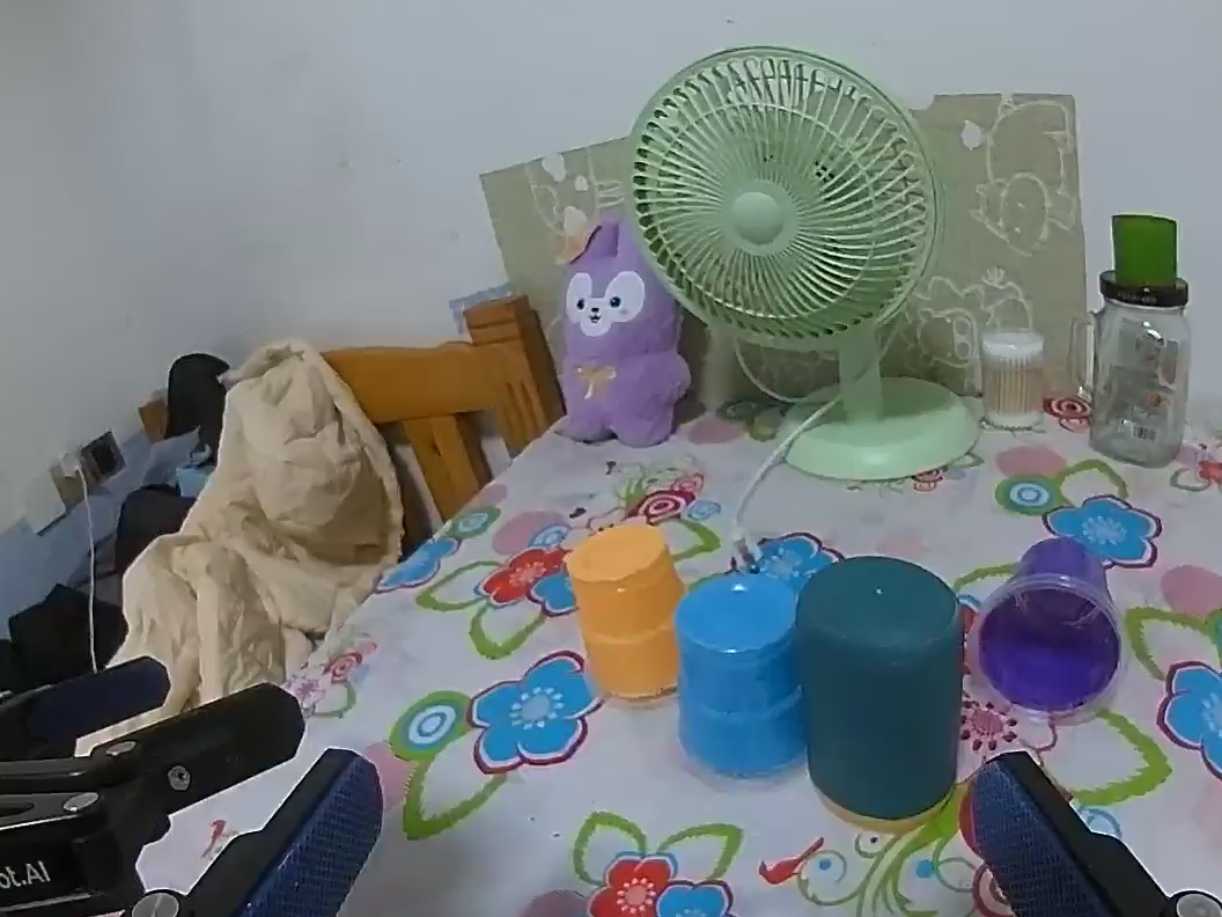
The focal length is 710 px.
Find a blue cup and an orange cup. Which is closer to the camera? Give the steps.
Blue cup: at (741, 694), depth ≈ 29.8 cm
Orange cup: at (625, 579), depth ≈ 34.9 cm
Depths: 29.8 < 34.9
Closer to the camera: blue cup
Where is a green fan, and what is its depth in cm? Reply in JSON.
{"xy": [780, 182], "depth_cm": 40.2}
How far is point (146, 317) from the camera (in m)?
1.025
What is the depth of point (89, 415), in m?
1.153
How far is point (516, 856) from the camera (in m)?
0.313
